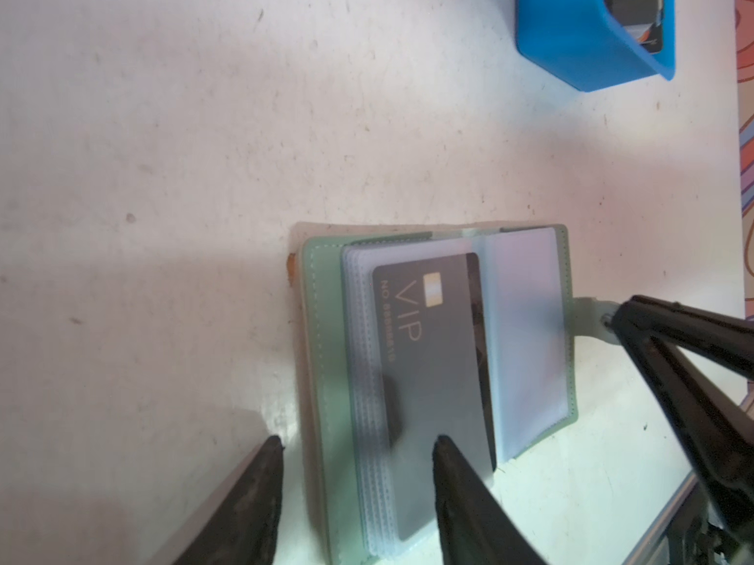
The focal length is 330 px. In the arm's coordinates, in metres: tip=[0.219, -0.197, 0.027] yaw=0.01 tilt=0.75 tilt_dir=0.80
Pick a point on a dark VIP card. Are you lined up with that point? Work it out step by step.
Dark VIP card: pixel (425, 307)
Where the gripper would land if lowered vertically: (337, 446)
Error right in the image ≈ 0.031 m
Error up in the image ≈ 0.040 m
Image right, in the arm's axes = (cos(yaw), sin(yaw)) = (cos(0.01), sin(0.01)) = (1.000, 0.010)
Image up, in the arm's axes = (-sin(yaw), cos(yaw)) = (-0.010, 1.000)
Move = error right * image right + error up * image up = 0.031 * (1.000, 0.010) + 0.040 * (-0.010, 1.000) = (0.031, 0.040) m
Goal = tip + move = (0.219, -0.197) + (0.031, 0.040) = (0.250, -0.157) m
Length of the move = sqrt(0.031^2 + 0.040^2) = 0.051 m
Lined up (within 0.02 m)? 0.051 >= 0.02, so no
